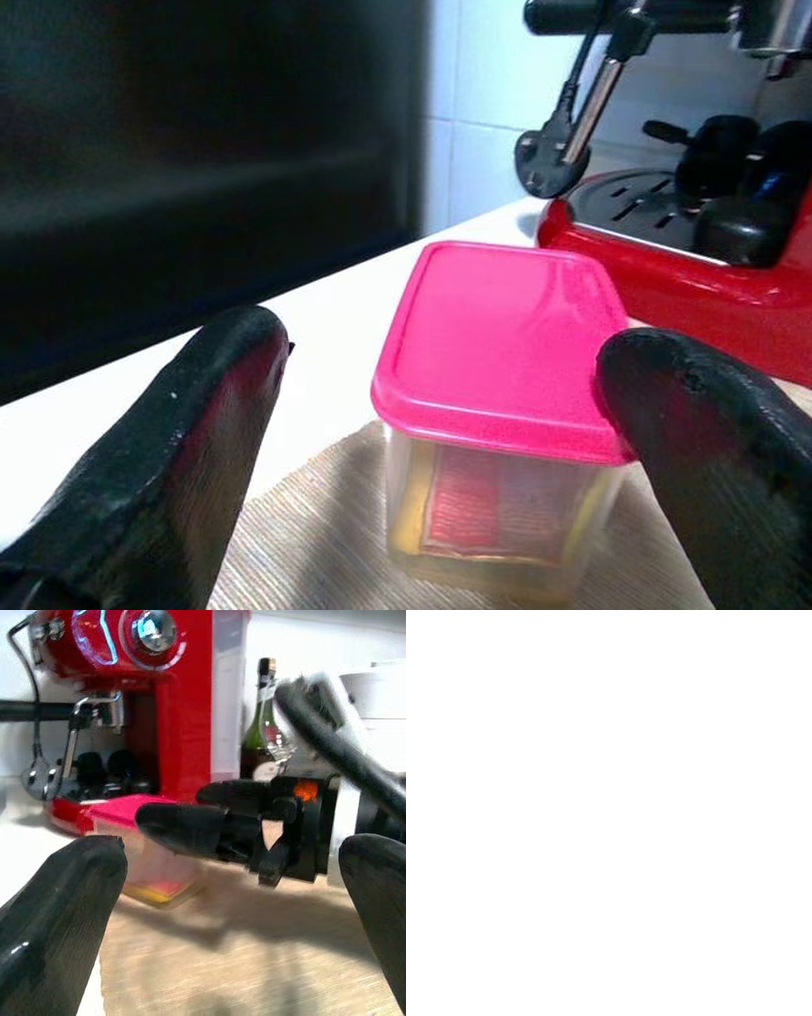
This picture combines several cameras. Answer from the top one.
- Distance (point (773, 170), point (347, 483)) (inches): 12
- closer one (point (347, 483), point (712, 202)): point (347, 483)
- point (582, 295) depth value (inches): 6
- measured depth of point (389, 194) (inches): 21
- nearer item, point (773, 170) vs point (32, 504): point (32, 504)
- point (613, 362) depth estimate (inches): 4
